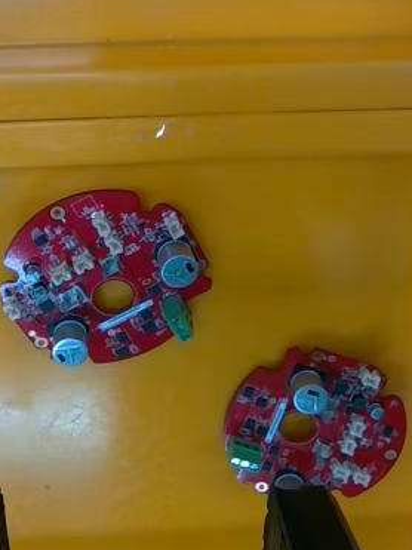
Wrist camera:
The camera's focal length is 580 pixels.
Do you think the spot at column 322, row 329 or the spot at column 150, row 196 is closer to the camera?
the spot at column 150, row 196
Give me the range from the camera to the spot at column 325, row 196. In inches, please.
roughly 10.6 in
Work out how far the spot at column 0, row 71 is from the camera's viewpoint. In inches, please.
roughly 6.7 in
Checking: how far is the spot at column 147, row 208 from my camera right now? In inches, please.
roughly 10.1 in
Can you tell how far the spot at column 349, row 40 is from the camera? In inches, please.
roughly 9.5 in
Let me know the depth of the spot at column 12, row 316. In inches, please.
roughly 10.2 in
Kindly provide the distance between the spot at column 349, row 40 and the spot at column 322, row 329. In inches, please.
roughly 5.4 in
